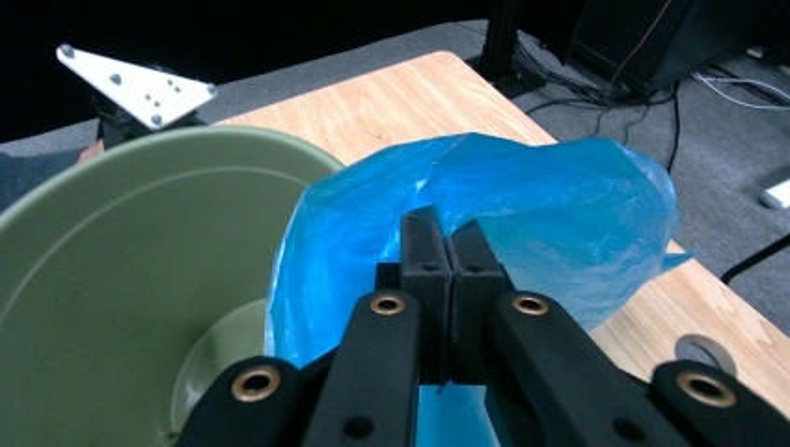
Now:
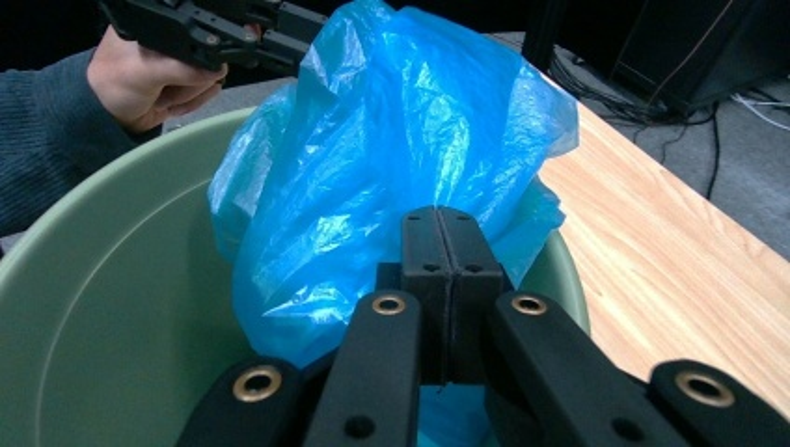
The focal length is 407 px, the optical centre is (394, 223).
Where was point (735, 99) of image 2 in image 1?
[695, 77]
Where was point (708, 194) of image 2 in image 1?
[668, 173]
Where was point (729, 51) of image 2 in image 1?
[682, 32]
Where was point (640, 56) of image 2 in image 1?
[600, 40]
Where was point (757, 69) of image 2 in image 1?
[713, 47]
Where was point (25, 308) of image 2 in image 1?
out of view
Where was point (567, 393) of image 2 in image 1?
on the gripper
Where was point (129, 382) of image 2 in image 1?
[52, 406]
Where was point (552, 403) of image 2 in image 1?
on the gripper
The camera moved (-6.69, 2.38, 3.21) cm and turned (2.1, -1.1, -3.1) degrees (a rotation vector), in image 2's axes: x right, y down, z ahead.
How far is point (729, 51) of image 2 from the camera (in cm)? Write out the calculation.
Same point in image 1: (682, 32)
Lens distortion: small
Corrected for the turn = (682, 32) rotated by (-2.1, 1.1, 3.1) degrees = (699, 63)
Parallax in x = 699 - 729 = -30 px
Pixels from centre = 699 - 394 = 305 px
Depth = (focal length * move right - pixels from centre * move ahead) / parallax = (407 * (-6.69) - 305 * 3.21) / (-30) = (-2722.83 - 979.05) / (-30) = -3701.88 / (-30) = 123.4 cm
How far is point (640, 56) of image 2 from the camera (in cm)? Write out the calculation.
Same point in image 1: (600, 40)
Lens distortion: small
Corrected for the turn = (600, 40) rotated by (-2.1, 1.1, 3.1) degrees = (616, 67)
Parallax in x = 616 - 640 = -24 px
Pixels from centre = 616 - 394 = 222 px
Depth = (focal length * move right - pixels from centre * move ahead) / parallax = (407 * (-6.69) - 222 * 3.21) / (-24) = (-2722.83 - 712.62) / (-24) = -3435.45 / (-24) = 143.1 cm
